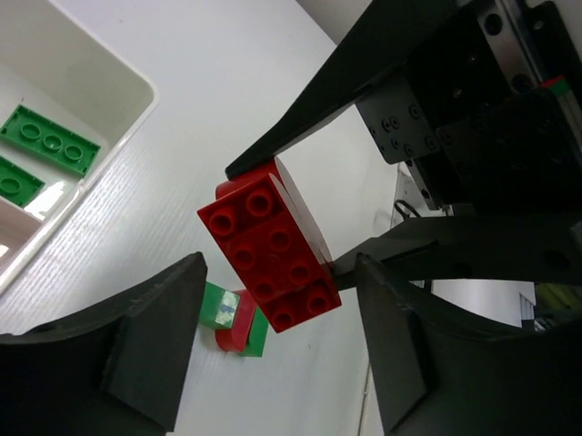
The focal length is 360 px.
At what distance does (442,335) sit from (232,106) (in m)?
0.418

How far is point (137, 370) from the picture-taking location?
8.9 cm

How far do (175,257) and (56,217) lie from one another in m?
0.144

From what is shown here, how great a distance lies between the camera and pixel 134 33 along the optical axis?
0.376 meters

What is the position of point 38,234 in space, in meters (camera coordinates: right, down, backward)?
(-0.143, 0.009, -0.197)

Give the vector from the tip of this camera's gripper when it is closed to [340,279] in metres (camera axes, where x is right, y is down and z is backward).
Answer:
(0.028, 0.010, -0.015)

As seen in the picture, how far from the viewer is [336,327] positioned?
1.488 ft

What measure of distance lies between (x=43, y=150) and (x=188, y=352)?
0.812 ft

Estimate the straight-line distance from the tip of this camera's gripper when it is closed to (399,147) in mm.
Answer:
85

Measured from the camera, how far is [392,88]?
0.158 metres

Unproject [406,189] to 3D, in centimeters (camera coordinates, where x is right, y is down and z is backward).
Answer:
(20.3, -5.2, -64.2)

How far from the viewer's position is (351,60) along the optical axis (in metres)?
0.130

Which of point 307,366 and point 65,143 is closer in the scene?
point 65,143

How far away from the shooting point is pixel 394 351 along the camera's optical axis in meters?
0.097

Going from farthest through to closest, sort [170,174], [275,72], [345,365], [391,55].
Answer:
[275,72] → [345,365] → [170,174] → [391,55]

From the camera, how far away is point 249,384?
1.170 ft

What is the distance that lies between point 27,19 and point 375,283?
301 millimetres

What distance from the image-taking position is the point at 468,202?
0.572ft

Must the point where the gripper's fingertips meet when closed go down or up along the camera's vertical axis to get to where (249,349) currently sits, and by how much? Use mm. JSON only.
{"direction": "down", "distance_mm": 106}

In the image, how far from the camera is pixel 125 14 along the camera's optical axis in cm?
37.5

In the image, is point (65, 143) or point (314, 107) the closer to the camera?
point (314, 107)

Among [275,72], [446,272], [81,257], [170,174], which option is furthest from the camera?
[275,72]

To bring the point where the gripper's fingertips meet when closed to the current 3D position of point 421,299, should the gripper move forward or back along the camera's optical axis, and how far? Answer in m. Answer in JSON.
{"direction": "back", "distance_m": 0.056}

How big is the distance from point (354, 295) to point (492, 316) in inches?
17.43

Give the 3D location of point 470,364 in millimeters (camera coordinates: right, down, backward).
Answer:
(28, 23, -55)

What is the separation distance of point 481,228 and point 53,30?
304mm

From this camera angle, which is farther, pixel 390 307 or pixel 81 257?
pixel 81 257
